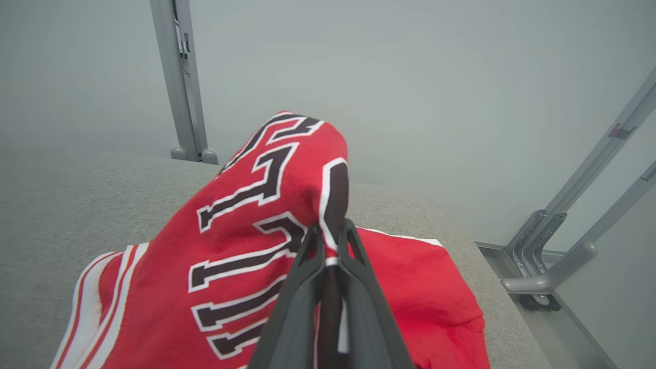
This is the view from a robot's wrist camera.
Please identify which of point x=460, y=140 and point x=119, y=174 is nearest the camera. point x=119, y=174
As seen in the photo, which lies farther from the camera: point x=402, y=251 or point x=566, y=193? point x=566, y=193
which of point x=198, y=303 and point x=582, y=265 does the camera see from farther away point x=582, y=265
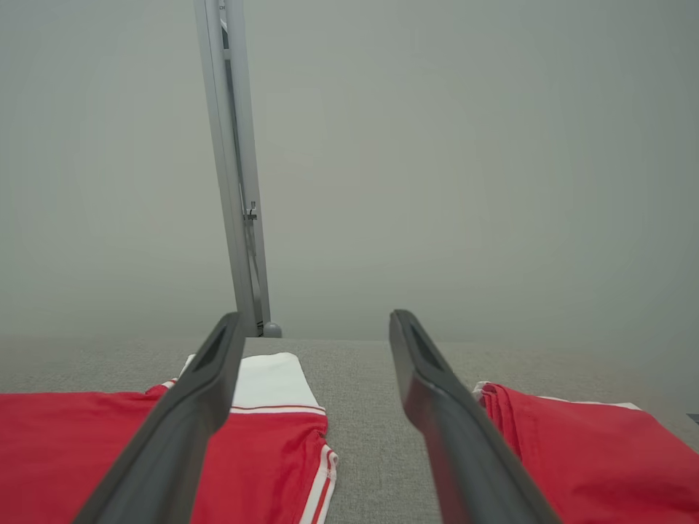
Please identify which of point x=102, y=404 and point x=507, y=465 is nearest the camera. point x=507, y=465
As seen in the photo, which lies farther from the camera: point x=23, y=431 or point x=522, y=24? point x=522, y=24
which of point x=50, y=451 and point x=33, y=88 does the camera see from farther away point x=33, y=88
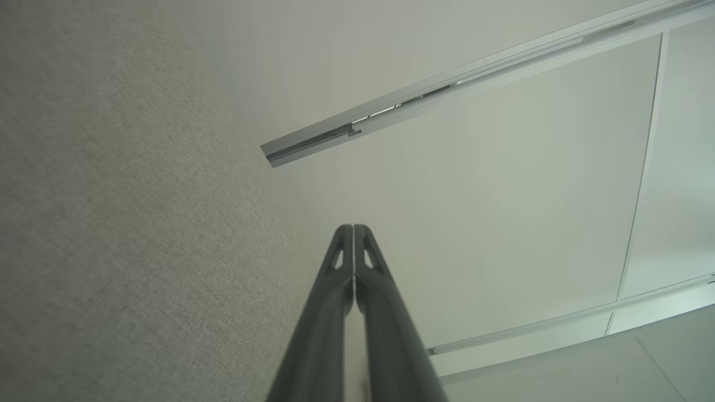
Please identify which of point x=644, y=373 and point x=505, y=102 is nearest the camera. point x=505, y=102
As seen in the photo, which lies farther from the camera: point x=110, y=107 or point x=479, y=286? point x=479, y=286
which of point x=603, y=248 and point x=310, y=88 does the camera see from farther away point x=603, y=248
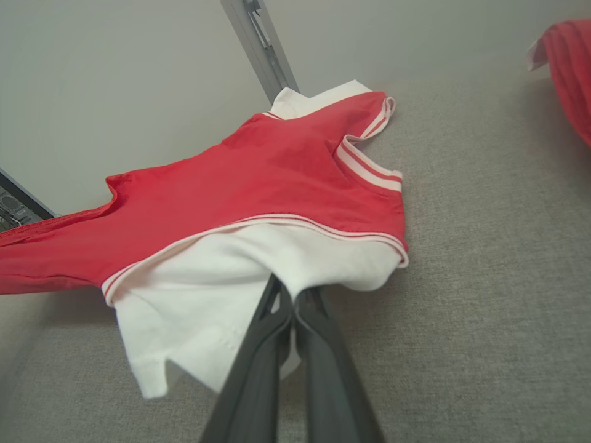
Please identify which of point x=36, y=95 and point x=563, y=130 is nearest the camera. point x=563, y=130
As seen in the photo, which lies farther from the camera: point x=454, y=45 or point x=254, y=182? point x=454, y=45
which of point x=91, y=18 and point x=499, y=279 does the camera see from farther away point x=91, y=18
